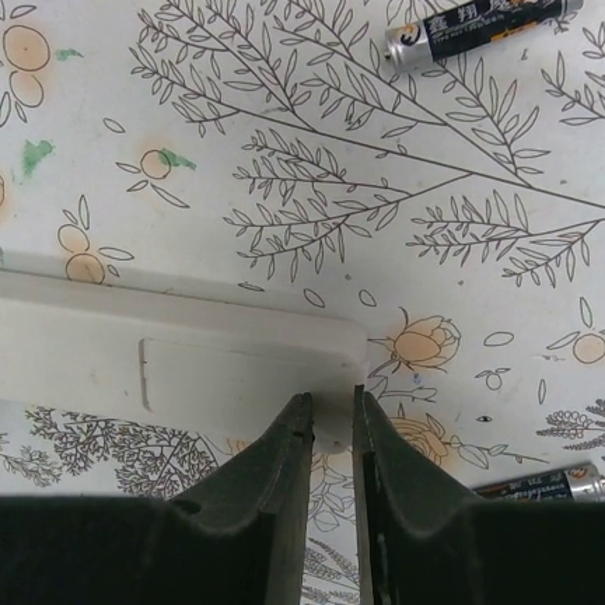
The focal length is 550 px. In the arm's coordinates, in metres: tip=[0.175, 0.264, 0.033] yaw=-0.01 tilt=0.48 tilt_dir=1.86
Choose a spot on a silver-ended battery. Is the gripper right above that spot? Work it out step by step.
Silver-ended battery: at (493, 17)
Where the gripper would land: (332, 402)
Error right in the image ≈ 0.034 m
Error up in the image ≈ 0.093 m
Image right, in the arm's axes = (cos(yaw), sin(yaw)) = (cos(-0.01), sin(-0.01)) = (1.000, -0.010)
Image up, in the arm's axes = (-sin(yaw), cos(yaw)) = (0.010, 1.000)
Move = error right · image right + error up · image up = 0.034 · (1.000, -0.010) + 0.093 · (0.010, 1.000) = (0.035, 0.093) m
Target = tip + move = (0.175, 0.264) + (0.035, 0.093) = (0.210, 0.357) m
Length of the move = √(0.035² + 0.093²) = 0.099 m
Lined up (within 0.02 m)? 0.099 ≥ 0.02, so no
